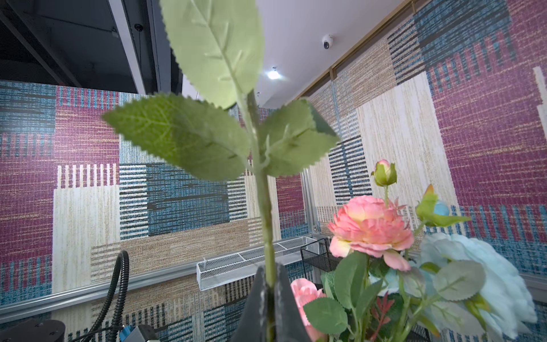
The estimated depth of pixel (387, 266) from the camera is 189 mm.
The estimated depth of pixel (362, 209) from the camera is 193 mm.
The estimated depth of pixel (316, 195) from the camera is 851 mm.
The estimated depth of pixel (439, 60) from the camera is 431 mm.
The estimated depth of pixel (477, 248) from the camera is 155 mm.
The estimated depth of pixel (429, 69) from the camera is 447 mm.
